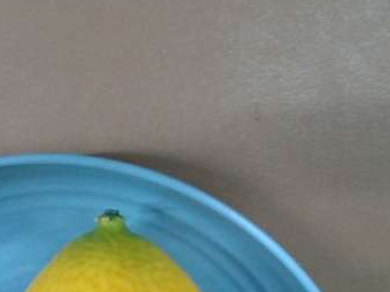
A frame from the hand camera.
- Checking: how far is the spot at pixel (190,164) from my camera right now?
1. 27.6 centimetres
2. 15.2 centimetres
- 2
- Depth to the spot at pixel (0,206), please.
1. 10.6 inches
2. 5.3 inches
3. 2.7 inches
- 2
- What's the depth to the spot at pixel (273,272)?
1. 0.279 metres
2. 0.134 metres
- 2
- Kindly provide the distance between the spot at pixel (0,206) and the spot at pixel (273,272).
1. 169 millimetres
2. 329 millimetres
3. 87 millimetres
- 3
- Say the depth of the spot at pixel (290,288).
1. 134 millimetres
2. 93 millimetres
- 1
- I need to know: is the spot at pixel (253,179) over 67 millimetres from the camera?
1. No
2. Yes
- 2
